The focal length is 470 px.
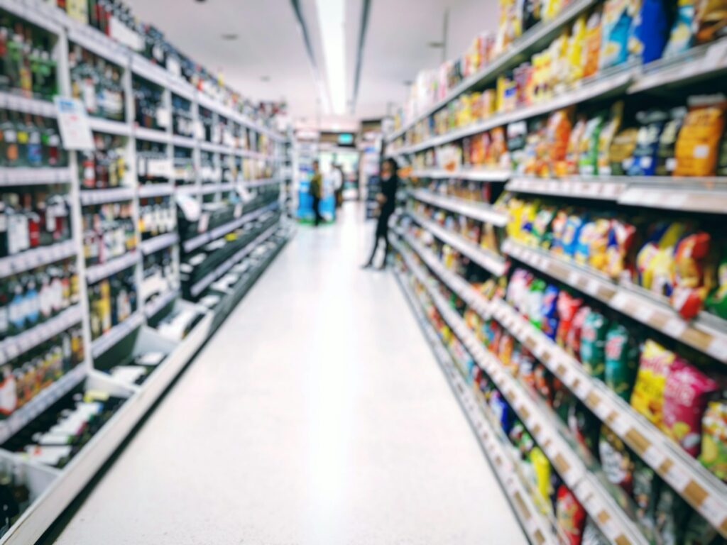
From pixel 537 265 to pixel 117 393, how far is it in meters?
2.29

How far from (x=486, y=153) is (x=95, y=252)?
95.5 inches

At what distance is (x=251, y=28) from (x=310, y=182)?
5.83 meters

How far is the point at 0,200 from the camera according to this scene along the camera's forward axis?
204cm

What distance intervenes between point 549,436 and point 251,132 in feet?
21.7

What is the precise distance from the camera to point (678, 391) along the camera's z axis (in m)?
1.24

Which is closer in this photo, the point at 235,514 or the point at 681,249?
the point at 681,249

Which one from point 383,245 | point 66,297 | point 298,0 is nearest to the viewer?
point 66,297

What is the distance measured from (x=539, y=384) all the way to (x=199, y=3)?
654 cm

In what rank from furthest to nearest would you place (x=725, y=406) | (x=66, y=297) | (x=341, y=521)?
(x=66, y=297)
(x=341, y=521)
(x=725, y=406)

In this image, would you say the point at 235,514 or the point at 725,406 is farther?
the point at 235,514

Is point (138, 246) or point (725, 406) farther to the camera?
point (138, 246)

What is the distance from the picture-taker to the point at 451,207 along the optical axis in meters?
3.78

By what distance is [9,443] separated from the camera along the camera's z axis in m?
2.12

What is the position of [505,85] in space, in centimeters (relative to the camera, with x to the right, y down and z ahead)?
(79, -104, 263)

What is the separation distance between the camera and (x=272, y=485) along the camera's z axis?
2.26 metres

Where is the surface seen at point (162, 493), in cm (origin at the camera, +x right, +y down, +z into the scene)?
(-92, 101, 217)

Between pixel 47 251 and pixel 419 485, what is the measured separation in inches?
81.3

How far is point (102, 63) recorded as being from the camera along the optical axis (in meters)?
2.84

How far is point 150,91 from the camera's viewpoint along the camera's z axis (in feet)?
11.9

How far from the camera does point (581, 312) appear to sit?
5.86 ft

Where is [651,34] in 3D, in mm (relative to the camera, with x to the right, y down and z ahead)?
(865, -716, 1426)

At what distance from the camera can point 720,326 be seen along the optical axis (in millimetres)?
1119
